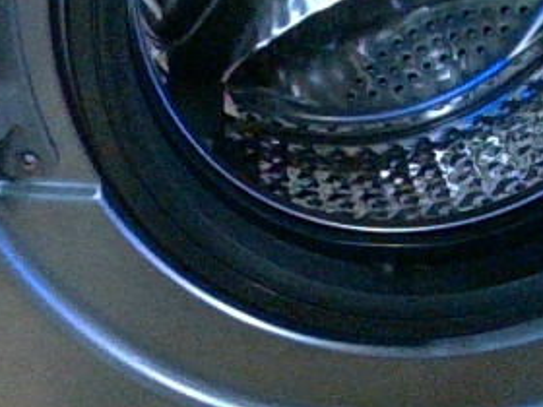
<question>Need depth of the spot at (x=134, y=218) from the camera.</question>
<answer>The spot at (x=134, y=218) sits about 17.3 in away.</answer>
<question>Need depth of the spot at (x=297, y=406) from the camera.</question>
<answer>The spot at (x=297, y=406) sits about 20.0 in away.</answer>
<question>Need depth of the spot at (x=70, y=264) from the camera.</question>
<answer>The spot at (x=70, y=264) sits about 17.5 in away.</answer>
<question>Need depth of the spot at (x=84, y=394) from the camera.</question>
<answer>The spot at (x=84, y=394) sits about 19.6 in away.</answer>
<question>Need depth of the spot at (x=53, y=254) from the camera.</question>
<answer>The spot at (x=53, y=254) sits about 17.3 in away.</answer>
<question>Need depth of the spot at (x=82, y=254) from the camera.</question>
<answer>The spot at (x=82, y=254) sits about 17.4 in away.</answer>
